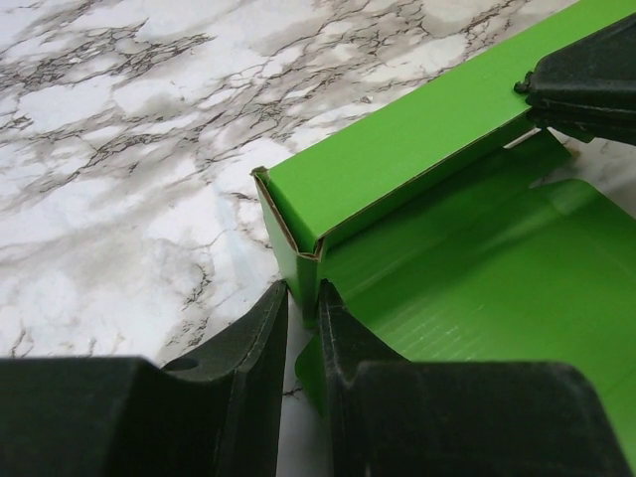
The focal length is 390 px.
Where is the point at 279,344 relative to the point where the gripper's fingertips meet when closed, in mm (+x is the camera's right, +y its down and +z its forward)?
(-5, 9, -41)

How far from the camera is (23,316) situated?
167 millimetres

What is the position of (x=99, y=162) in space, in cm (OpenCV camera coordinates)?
(-11.9, -4.4, 20.8)

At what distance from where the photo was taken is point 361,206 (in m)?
0.101

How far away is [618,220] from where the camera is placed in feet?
0.554

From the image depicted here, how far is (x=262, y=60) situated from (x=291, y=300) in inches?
6.39

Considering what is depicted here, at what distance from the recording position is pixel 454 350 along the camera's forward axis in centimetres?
14.8

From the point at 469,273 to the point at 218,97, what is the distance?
0.560 feet

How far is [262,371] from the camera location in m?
0.079

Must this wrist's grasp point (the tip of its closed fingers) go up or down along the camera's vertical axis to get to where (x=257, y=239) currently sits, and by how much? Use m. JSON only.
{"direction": "up", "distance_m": 0.020}

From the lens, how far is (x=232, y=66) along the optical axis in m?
0.242

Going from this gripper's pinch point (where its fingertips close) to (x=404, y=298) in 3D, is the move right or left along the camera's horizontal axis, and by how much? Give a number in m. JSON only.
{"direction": "right", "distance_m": 0.041}

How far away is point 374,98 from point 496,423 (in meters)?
0.215

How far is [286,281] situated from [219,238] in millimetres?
52

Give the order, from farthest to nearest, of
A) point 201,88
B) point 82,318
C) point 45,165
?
point 201,88 > point 45,165 > point 82,318

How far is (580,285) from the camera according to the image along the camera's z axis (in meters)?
0.156

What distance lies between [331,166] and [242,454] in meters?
0.073

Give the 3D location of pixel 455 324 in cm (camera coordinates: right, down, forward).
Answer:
(5.3, 3.2, 15.2)

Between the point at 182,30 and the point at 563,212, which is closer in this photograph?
the point at 563,212

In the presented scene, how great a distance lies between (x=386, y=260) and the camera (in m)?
0.168

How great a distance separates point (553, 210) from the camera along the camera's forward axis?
0.572 ft

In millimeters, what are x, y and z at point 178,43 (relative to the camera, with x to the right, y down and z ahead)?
(-95, -133, 257)

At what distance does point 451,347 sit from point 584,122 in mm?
87

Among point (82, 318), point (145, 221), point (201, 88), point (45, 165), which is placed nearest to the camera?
point (82, 318)

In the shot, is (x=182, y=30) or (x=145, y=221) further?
(x=182, y=30)

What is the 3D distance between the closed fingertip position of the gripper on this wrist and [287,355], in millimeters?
26

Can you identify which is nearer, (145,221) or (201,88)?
(145,221)
